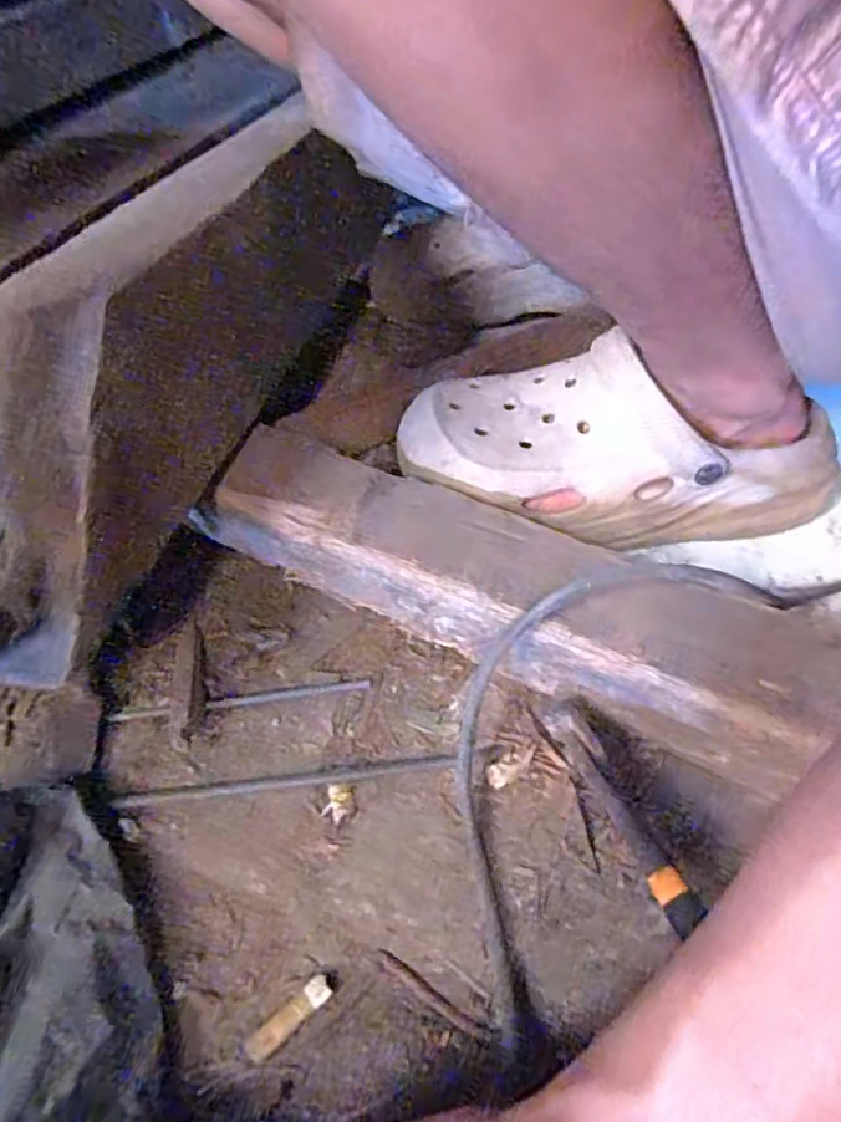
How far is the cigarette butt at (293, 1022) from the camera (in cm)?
28.3
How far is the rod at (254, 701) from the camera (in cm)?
37.9
